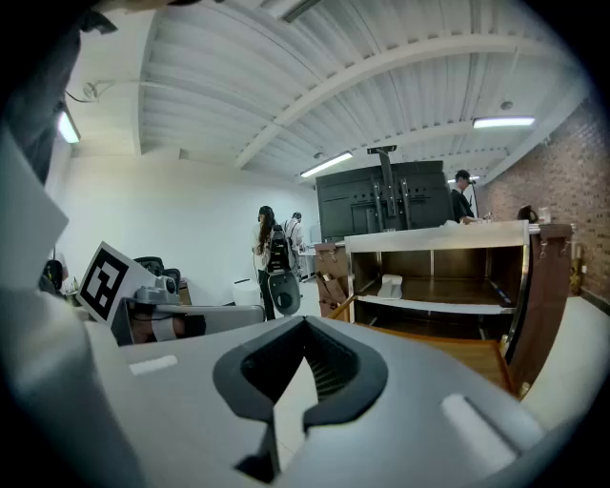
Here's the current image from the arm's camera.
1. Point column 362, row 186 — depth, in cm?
114.6
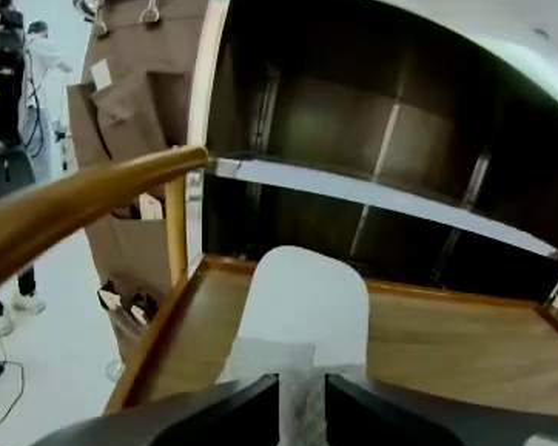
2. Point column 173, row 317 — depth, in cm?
20.0
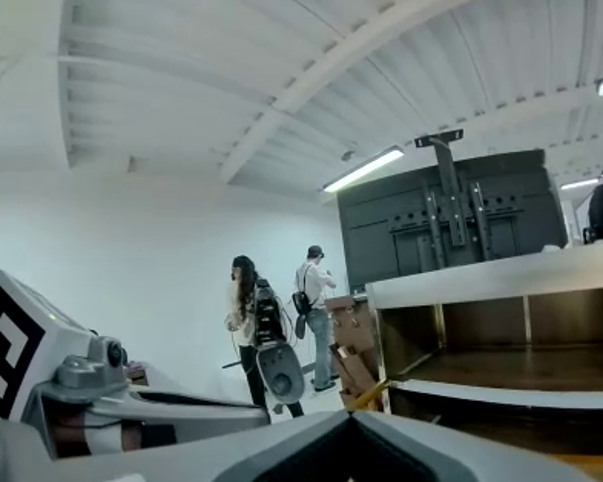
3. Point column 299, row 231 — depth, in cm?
350.3
